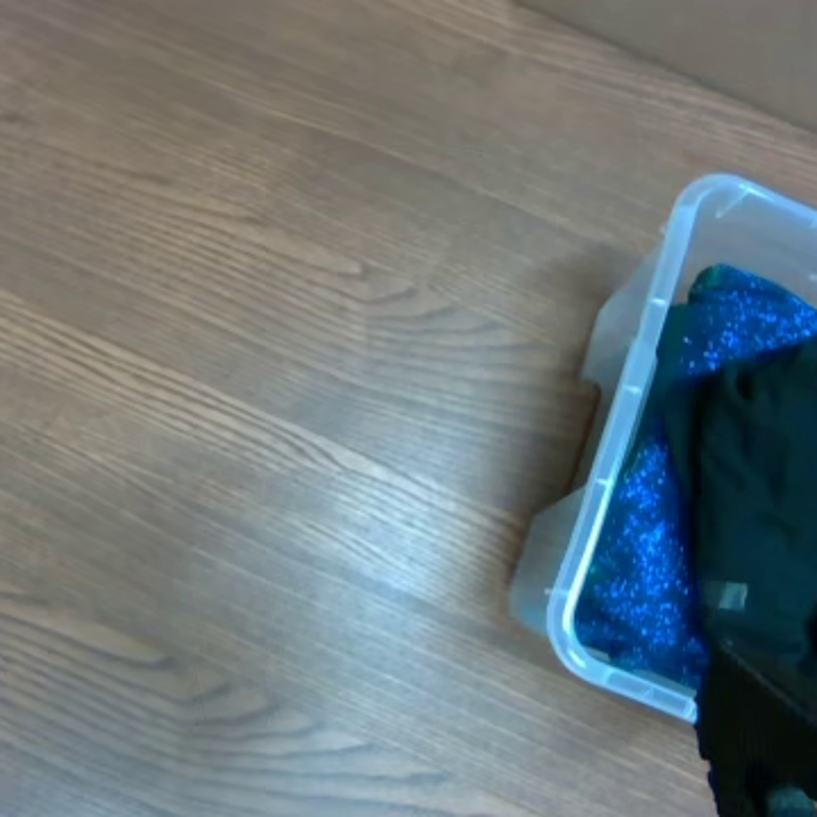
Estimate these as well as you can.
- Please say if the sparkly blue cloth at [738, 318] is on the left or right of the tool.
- Right
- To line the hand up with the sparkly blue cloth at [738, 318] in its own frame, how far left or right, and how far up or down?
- Right: 21.3 cm, then down: 5.6 cm
